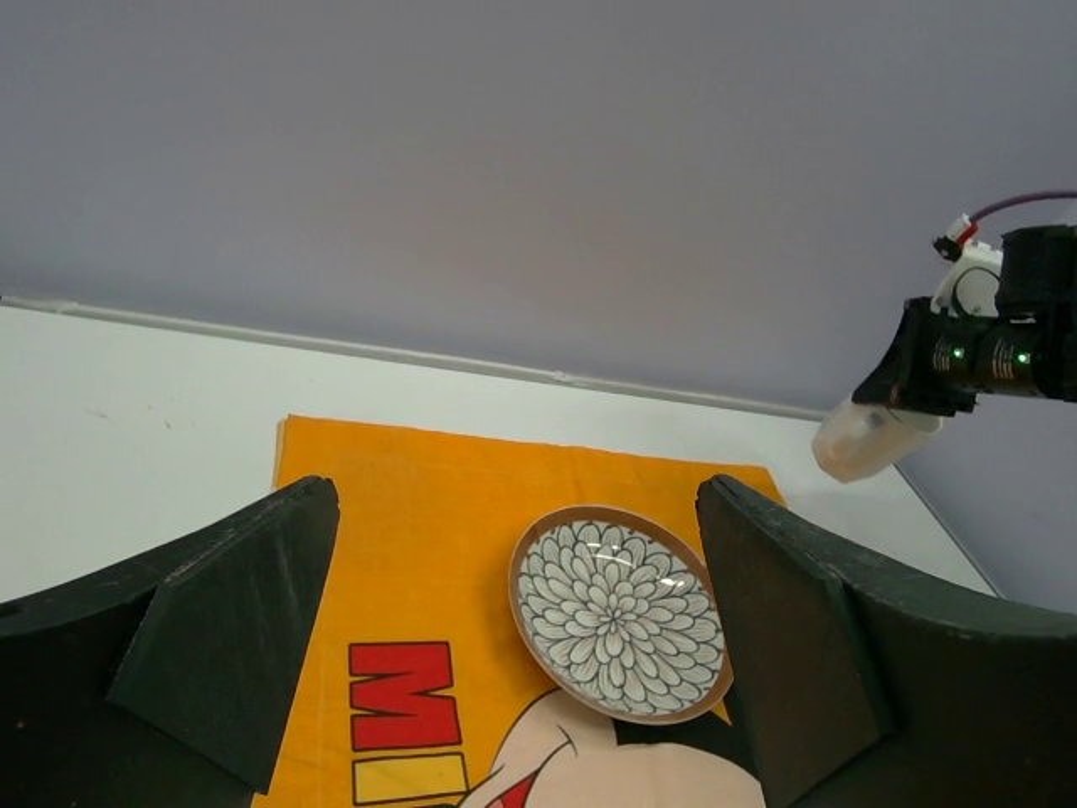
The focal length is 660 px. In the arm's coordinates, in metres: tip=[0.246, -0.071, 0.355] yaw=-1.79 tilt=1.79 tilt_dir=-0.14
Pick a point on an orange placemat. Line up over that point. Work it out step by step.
Orange placemat: at (421, 674)
Going straight down, the gripper lands: below the image
Gap right in the image ≈ 0.027 m
Gap up in the image ≈ 0.151 m
Image right, in the arm's axes = (cos(yaw), sin(yaw)) = (cos(-1.79), sin(-1.79)) = (-0.217, -0.976)
Image up, in the arm's axes = (-sin(yaw), cos(yaw)) = (0.976, -0.217)
Move = gap right × image right + gap up × image up = 0.027 × (-0.217, -0.976) + 0.151 × (0.976, -0.217) = (0.142, -0.059) m
Target = tip + move = (0.246, -0.071) + (0.142, -0.059) = (0.388, -0.130) m
Length of the move = √(0.142² + (-0.059)²) = 0.154 m
Already lined up (within 0.02 m)? 0.154 ≥ 0.02, so no
